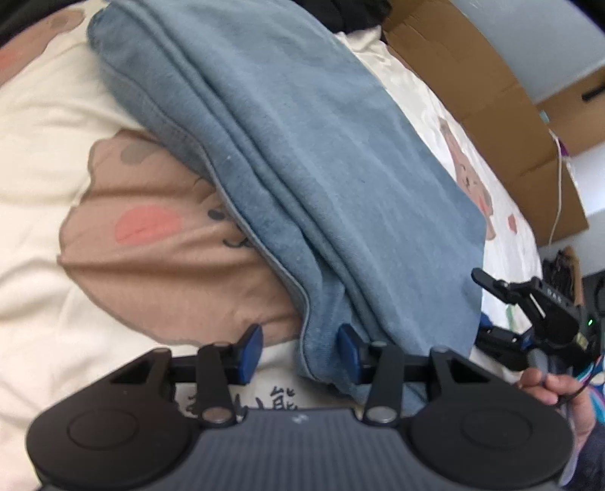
Question: how far is it pixel (383, 309) to pixel (250, 300)
In cm, please.
Answer: 8.8 cm

Question: Camera-to-pixel (313, 70) range? In cm, please.
Answer: 23.5 cm

Question: Depth to pixel (472, 189), please. In cm, please.
Answer: 43.2 cm

